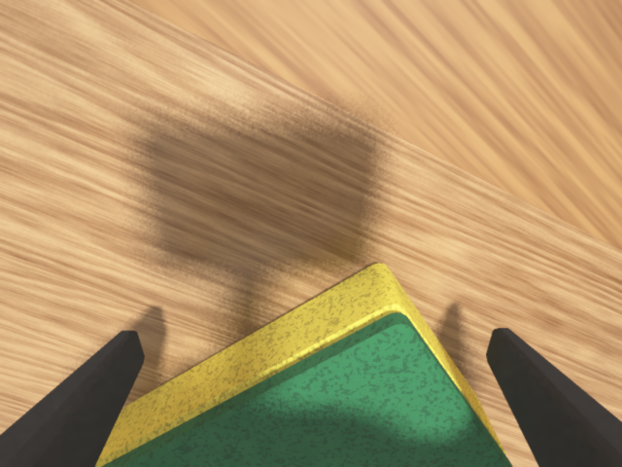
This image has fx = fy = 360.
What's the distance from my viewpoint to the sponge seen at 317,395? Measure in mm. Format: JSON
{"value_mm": 84}

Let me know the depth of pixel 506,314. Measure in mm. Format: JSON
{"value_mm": 110}

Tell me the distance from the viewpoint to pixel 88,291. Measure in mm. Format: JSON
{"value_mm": 106}

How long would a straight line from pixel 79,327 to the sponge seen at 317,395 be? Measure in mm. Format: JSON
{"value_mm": 79}

